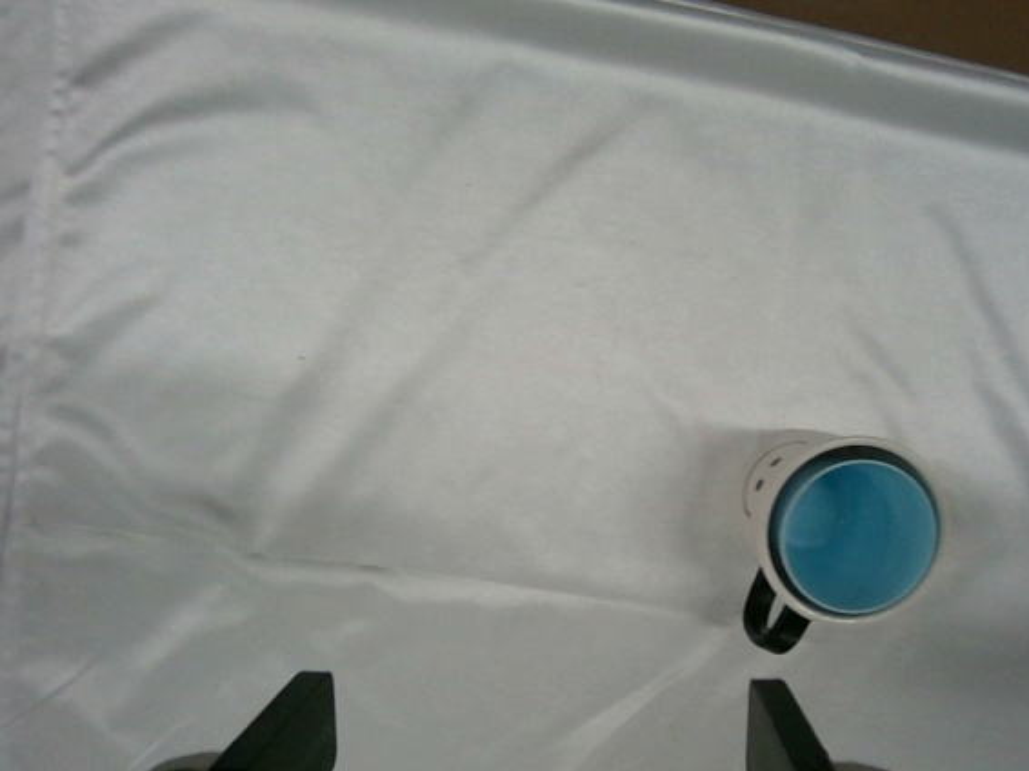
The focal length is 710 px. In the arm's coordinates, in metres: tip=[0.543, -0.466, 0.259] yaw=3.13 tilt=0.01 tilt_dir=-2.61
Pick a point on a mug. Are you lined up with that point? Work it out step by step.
Mug: at (777, 471)
Where the gripper would land: (565, 512)
Offset right in the image ≈ 0.108 m
Offset up in the image ≈ 0.030 m
Image right, in the arm's axes = (cos(yaw), sin(yaw)) = (cos(3.13), sin(3.13)) = (-1.000, 0.012)
Image up, in the arm's axes = (-sin(yaw), cos(yaw)) = (-0.012, -1.000)
Move = offset right * image right + offset up * image up = 0.108 * (-1.000, 0.012) + 0.030 * (-0.012, -1.000) = (-0.108, -0.029) m
New position = tip + move = (0.543, -0.466) + (-0.108, -0.029) = (0.435, -0.495) m
Distance to move = sqrt((-0.108)^2 + (-0.029)^2) = 0.112 m
Lined up (within 0.02 m)? 0.112 >= 0.02, so no
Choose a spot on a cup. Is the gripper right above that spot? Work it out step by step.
Cup: at (853, 539)
Where the gripper would land: (565, 512)
Offset right in the image ≈ 0.165 m
Offset up in the image ≈ -0.015 m
Image right, in the arm's axes = (cos(yaw), sin(yaw)) = (cos(3.13), sin(3.13)) = (-1.000, 0.012)
Image up, in the arm's axes = (-sin(yaw), cos(yaw)) = (-0.012, -1.000)
Move = offset right * image right + offset up * image up = 0.165 * (-1.000, 0.012) + (-0.015) * (-0.012, -1.000) = (-0.165, 0.017) m
New position = tip + move = (0.543, -0.466) + (-0.165, 0.017) = (0.378, -0.449) m
Distance to move = sqrt((-0.165)^2 + 0.017^2) = 0.166 m
Lined up (within 0.02 m)? 0.166 >= 0.02, so no
